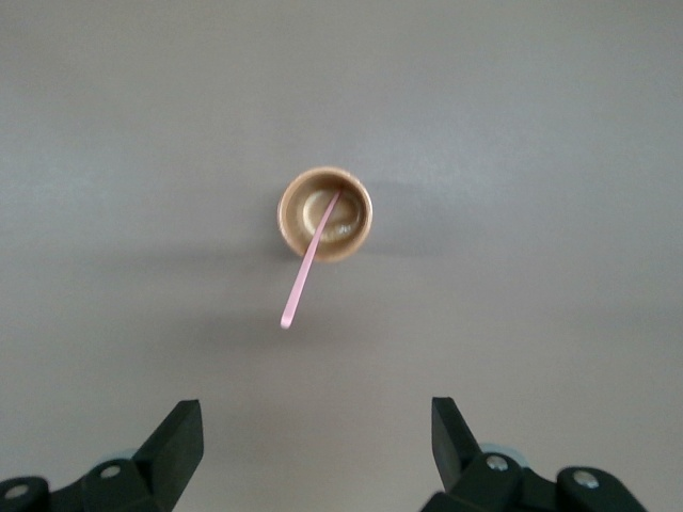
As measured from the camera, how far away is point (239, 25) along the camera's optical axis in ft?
1.49

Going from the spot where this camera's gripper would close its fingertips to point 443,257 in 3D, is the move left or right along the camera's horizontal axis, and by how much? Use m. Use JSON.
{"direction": "right", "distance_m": 0.126}

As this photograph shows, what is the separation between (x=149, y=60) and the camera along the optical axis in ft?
1.51

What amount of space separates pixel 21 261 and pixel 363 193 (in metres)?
0.43

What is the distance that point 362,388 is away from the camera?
0.50 m

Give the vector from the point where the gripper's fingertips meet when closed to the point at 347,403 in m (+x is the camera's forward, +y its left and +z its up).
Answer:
(0.342, -0.015, -0.119)

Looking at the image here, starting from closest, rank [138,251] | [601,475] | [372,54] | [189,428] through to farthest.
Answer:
[601,475] < [189,428] < [372,54] < [138,251]

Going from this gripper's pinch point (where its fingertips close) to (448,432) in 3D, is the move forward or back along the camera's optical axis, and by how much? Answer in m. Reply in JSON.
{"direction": "back", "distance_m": 0.040}

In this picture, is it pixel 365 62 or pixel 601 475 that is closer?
pixel 601 475

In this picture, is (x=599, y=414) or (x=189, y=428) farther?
(x=599, y=414)

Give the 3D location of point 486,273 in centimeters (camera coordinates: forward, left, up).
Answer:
(48.1, -16.6, -1.9)

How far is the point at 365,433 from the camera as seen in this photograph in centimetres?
51.0

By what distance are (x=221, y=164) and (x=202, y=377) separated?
0.26 metres

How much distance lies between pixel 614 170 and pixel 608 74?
0.343 ft

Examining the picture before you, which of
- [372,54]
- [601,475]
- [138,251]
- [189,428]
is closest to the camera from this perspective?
[601,475]

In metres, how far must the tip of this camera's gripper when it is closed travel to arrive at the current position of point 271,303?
0.34

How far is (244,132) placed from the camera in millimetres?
468

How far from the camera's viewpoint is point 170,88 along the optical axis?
464 mm

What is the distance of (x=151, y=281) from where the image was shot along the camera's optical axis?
0.49 meters

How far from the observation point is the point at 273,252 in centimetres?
48.5

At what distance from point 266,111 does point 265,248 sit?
6.10 inches

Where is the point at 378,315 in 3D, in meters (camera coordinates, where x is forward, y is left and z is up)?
(0.491, -0.041, -0.068)

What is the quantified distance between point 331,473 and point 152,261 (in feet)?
1.12

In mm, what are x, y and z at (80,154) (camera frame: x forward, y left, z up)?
(476, 307, 121)

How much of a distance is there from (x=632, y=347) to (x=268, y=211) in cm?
45.9

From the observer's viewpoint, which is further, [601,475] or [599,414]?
[599,414]

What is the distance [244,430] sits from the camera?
51.4 centimetres
